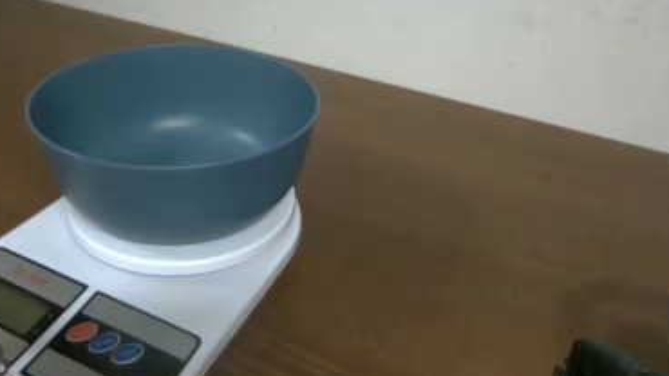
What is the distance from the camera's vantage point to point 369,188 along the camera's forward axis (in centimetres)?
47.1

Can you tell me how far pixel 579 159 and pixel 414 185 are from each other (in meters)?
0.173

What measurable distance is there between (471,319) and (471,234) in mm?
87

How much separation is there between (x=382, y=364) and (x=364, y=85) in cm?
37.9

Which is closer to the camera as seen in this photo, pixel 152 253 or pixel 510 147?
pixel 152 253

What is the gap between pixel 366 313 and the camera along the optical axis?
35.5 centimetres

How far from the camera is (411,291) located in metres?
0.377

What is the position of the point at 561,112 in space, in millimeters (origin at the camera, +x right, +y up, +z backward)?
(225, 76, -601)

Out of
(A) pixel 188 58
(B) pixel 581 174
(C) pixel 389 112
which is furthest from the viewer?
(C) pixel 389 112

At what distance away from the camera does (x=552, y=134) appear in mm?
587

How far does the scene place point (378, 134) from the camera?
1.796ft

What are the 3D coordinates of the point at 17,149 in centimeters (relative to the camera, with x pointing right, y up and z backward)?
(-26.0, 3.2, -45.9)

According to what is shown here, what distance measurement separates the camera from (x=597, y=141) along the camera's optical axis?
1.924 feet

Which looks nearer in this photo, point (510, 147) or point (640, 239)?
point (640, 239)

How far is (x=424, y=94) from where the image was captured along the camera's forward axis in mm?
636

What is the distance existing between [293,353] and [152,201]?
0.371ft

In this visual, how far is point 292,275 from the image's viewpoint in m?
0.374

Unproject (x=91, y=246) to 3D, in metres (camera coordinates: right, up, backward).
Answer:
(-0.138, -0.033, -0.326)

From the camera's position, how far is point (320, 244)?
0.404 m

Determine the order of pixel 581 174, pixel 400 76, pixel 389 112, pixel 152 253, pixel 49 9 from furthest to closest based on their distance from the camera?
1. pixel 49 9
2. pixel 400 76
3. pixel 389 112
4. pixel 581 174
5. pixel 152 253

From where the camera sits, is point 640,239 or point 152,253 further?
point 640,239

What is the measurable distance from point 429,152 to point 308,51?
22.0 centimetres

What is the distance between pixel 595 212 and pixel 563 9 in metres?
0.199
